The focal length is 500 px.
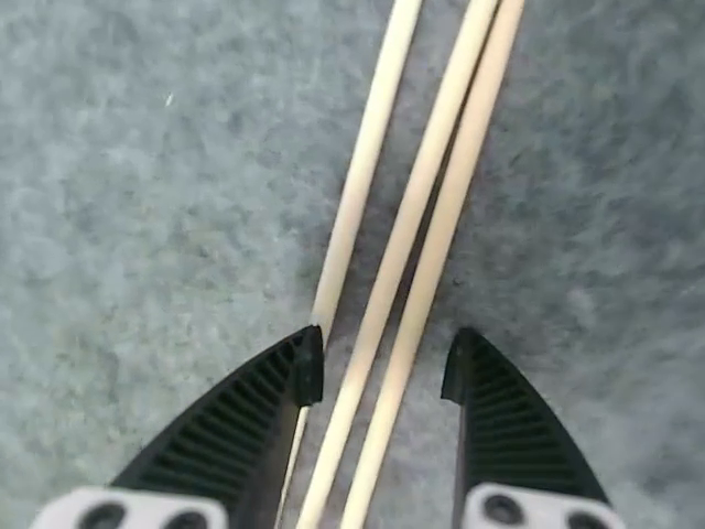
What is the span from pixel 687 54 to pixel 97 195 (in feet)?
0.460

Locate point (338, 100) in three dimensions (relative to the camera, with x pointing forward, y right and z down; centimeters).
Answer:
(11.5, -0.6, -3.8)

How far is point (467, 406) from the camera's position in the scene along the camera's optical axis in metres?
0.098

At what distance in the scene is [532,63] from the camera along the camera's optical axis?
4.22 inches

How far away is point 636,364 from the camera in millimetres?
117

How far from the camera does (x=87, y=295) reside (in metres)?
0.134

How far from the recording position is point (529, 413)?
9.5cm

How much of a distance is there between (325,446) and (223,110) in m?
0.088

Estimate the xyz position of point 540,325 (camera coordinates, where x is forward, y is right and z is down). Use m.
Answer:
(0.118, 0.042, 0.014)

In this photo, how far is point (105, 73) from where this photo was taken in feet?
0.399

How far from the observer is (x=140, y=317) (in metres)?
0.133

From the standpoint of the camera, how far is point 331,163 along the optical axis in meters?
0.118

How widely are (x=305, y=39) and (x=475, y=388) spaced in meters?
0.085

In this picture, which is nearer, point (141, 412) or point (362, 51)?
point (362, 51)

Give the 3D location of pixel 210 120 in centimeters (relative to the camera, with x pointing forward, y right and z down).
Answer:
(12.0, -3.7, -3.5)

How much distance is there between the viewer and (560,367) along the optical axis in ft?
0.391

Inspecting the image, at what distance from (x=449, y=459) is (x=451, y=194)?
6.8cm

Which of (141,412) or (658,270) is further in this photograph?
(141,412)

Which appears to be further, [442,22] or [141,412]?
[141,412]

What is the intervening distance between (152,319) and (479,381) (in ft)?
0.282
